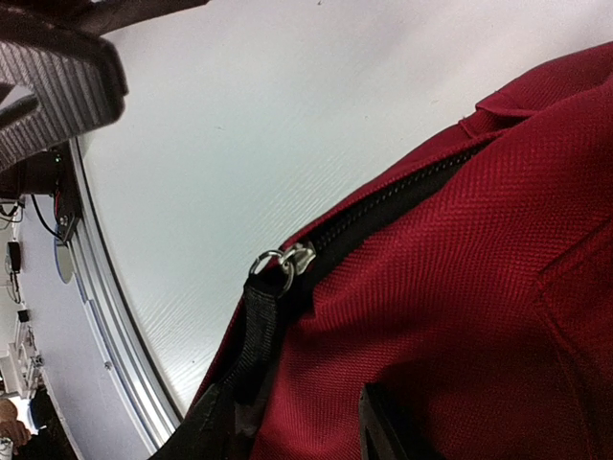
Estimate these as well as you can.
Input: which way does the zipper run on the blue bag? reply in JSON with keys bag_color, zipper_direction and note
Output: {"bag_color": "red", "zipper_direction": "diagonal, from lower left to upper right", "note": "the bag is red, not blue"}
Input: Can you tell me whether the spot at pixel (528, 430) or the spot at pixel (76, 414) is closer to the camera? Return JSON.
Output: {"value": "spot at pixel (528, 430)"}
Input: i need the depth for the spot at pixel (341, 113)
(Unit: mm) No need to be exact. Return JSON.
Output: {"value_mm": 186}
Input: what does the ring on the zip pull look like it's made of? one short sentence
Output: The ring looks like shiny silver metal.
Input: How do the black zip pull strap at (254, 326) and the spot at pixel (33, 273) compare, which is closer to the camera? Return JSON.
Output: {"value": "black zip pull strap at (254, 326)"}
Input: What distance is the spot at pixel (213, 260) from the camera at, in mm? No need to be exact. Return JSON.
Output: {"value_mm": 244}
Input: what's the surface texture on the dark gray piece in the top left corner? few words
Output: parallel raised ridges
